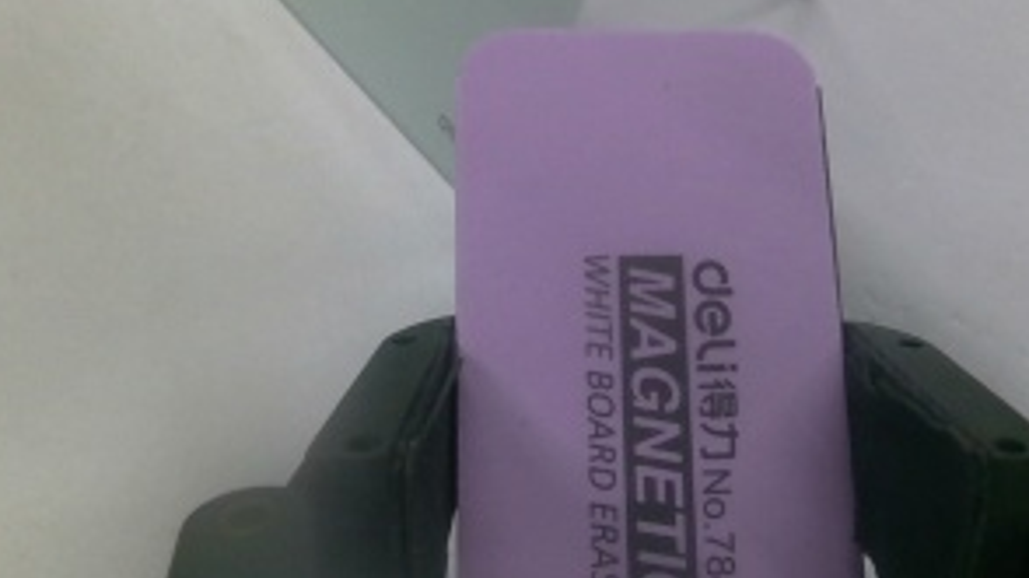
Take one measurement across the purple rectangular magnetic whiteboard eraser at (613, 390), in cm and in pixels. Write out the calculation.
Real size ≈ 4.1 cm
Endpoints: (461, 392), (842, 389)
Size in pixels = √((842 − 461)² + (392 − 389)²) = 381 px
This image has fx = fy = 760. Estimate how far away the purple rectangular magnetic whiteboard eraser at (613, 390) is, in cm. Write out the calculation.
Depth = focal length × real size / size in pixels = 760 × 4.1 / 381 = 8.2 cm
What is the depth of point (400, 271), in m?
0.192
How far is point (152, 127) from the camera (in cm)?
21.3
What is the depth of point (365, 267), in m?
0.192
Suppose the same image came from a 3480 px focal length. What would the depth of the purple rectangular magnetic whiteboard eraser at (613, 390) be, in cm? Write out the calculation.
Depth = focal length × real size / size in pixels = 3480 × 4.1 / 381 = 37.4 cm
